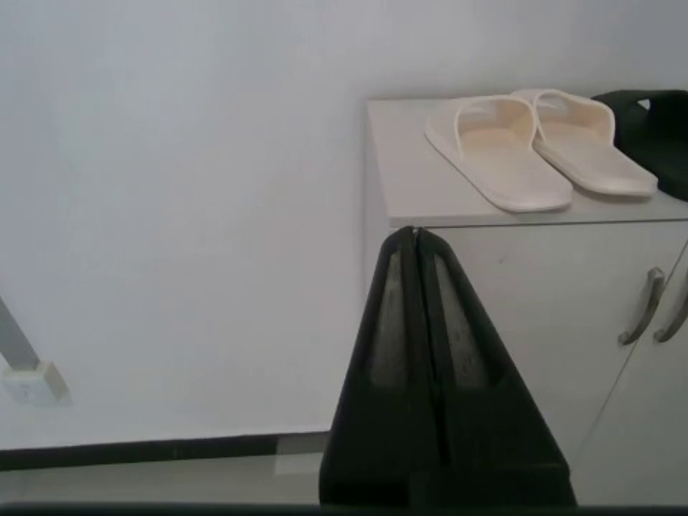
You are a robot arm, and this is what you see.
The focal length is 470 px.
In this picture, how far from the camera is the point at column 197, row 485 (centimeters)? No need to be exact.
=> 82 cm from the camera.
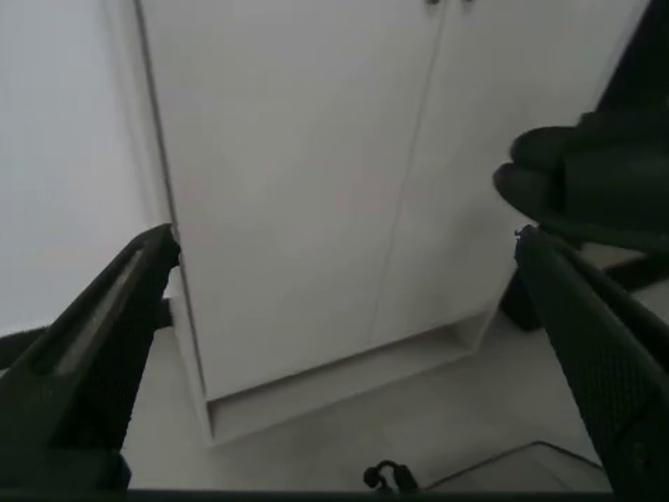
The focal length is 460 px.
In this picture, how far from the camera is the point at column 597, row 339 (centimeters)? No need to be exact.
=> 10 cm from the camera.
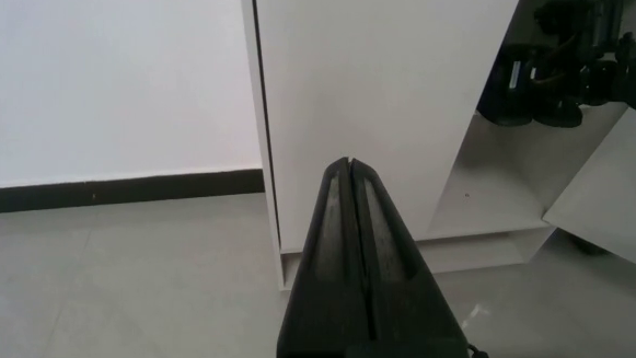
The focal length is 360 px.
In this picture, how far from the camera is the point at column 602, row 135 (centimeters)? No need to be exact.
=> 44 cm from the camera.
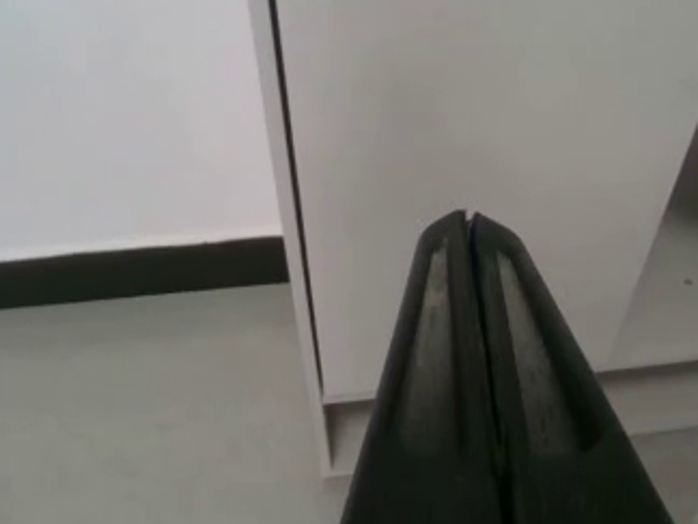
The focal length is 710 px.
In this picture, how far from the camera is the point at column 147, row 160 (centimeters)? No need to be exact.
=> 60 cm from the camera.
